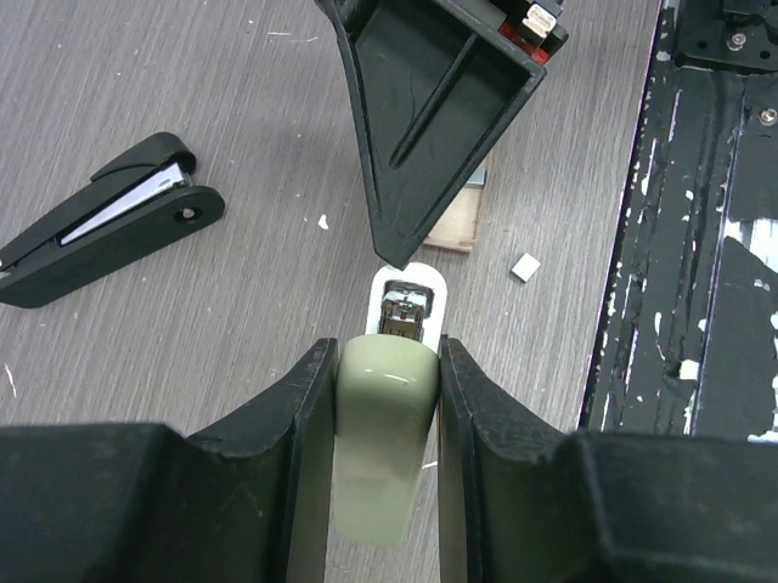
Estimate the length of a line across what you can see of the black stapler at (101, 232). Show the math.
Physical size ≈ 5.6 cm
Opposite edges: (79, 192), (121, 268)
Size in pixels = √((121 − 79)² + (268 − 192)²) = 87 px
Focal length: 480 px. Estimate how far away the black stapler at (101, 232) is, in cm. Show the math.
Distance = focal length × physical size ÷ size in pixels = 480 × 5.6 ÷ 87 = 30.9 cm
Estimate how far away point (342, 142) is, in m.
0.336
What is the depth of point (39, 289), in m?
0.315
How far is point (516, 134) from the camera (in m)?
0.328
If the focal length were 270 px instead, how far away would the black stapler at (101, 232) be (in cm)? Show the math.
Distance = focal length × physical size ÷ size in pixels = 270 × 5.6 ÷ 87 = 17.4 cm
